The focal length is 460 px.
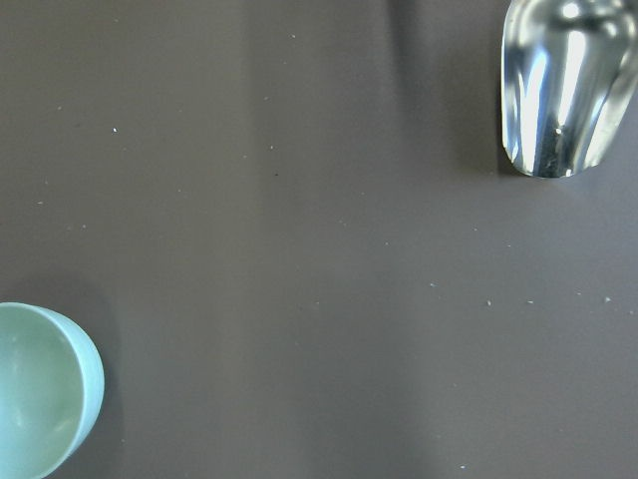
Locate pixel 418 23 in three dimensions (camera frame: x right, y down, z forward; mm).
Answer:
(79, -173, 371)

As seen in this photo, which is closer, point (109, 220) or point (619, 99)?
point (619, 99)

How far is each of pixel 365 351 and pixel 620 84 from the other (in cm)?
26.5

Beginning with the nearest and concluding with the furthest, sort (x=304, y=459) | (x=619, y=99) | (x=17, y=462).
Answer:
(x=619, y=99) < (x=304, y=459) < (x=17, y=462)

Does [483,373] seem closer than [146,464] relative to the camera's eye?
Yes

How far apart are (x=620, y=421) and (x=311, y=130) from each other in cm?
31.4

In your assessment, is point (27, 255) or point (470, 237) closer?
point (470, 237)

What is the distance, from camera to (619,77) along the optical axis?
32.1cm

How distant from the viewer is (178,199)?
39.5 cm

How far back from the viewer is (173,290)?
1.278ft

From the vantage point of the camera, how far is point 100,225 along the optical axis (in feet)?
1.334

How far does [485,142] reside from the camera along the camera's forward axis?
35.4 cm

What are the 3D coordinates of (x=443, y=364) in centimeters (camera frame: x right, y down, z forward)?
(9.2, 9.5, 34.7)

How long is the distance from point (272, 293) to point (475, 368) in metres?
0.165

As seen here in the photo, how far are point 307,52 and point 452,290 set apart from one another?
0.745 ft

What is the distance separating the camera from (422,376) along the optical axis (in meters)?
0.349

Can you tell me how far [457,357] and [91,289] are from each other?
0.312 metres

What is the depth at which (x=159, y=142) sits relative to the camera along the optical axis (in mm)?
402

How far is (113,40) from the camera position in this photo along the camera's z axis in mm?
418

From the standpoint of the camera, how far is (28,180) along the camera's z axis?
42.3 cm

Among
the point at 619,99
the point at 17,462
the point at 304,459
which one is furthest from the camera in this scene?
the point at 17,462

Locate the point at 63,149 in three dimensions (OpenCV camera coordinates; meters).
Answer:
(-0.234, -0.081, 0.419)

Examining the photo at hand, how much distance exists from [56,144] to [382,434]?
37.8cm
